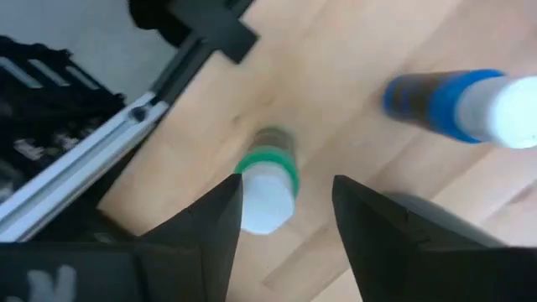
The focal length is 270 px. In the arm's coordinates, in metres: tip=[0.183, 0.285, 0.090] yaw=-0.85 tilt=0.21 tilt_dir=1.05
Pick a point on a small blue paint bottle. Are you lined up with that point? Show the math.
Small blue paint bottle: at (474, 105)
Spot straight below the gripper: (292, 196)
Gap right in the picture ≈ 0.072 m
Gap up in the picture ≈ 0.038 m
Picture right, in the arm's axes = (cos(yaw), sin(yaw)) = (cos(-0.85), sin(-0.85)) = (0.660, -0.751)
Picture up, in the arm's axes = (-sin(yaw), cos(yaw)) = (0.751, 0.660)
Move = gap right × picture right + gap up × picture up = 0.072 × (0.660, -0.751) + 0.038 × (0.751, 0.660) = (0.076, -0.029) m
Goal = tip + move = (0.183, 0.285) + (0.076, -0.029) = (0.259, 0.256) m
Length of the move = √(0.076² + (-0.029)²) = 0.081 m
Lined up (within 0.02 m)? 0.081 ≥ 0.02, so no
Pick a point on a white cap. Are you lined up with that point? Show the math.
White cap: at (497, 106)
Spot straight below the gripper: (292, 196)
Gap right in the picture ≈ 0.074 m
Gap up in the picture ≈ 0.037 m
Picture right, in the arm's axes = (cos(yaw), sin(yaw)) = (cos(-0.85), sin(-0.85)) = (0.660, -0.751)
Picture up, in the arm's axes = (-sin(yaw), cos(yaw)) = (0.751, 0.660)
Move = gap right × picture right + gap up × picture up = 0.074 × (0.660, -0.751) + 0.037 × (0.751, 0.660) = (0.077, -0.031) m
Goal = tip + move = (0.183, 0.285) + (0.077, -0.031) = (0.260, 0.254) m
Length of the move = √(0.077² + (-0.031)²) = 0.083 m
Lined up (within 0.02 m)? 0.083 ≥ 0.02, so no
